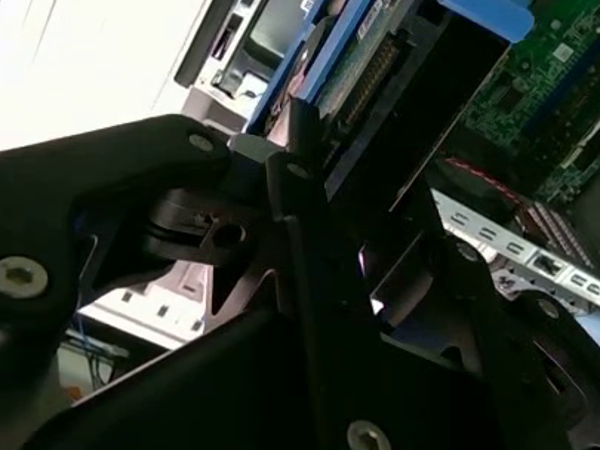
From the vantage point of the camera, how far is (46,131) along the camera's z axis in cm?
51.6

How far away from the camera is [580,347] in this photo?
10.6cm

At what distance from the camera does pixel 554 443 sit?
79 mm

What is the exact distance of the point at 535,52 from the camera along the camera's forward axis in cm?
45.6

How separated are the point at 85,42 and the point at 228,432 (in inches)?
18.51

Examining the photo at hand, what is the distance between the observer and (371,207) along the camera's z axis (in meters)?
0.135

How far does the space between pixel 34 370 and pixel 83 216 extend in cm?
2.4

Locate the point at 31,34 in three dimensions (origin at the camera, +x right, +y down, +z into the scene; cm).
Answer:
(-21.7, -15.5, 46.9)

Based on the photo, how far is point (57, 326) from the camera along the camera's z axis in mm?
69

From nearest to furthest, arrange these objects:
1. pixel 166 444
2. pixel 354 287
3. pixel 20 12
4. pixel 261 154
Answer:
pixel 166 444 → pixel 354 287 → pixel 261 154 → pixel 20 12

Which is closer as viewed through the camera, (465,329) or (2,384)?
(2,384)

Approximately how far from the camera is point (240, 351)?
3.10 inches

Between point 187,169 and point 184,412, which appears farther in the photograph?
point 187,169

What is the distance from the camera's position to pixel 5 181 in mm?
82

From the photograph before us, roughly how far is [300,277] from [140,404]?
0.097ft

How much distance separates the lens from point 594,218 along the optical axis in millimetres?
494

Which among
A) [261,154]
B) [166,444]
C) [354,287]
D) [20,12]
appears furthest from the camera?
[20,12]

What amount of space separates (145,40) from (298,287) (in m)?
0.435

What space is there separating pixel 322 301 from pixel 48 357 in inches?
1.43

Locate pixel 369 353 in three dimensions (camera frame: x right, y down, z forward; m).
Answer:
(0.009, 0.017, 0.080)

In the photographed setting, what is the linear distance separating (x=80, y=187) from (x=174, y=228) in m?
0.025

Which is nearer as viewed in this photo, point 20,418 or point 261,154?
point 20,418

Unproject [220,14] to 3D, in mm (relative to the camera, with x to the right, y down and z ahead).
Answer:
(-41, -108, 296)
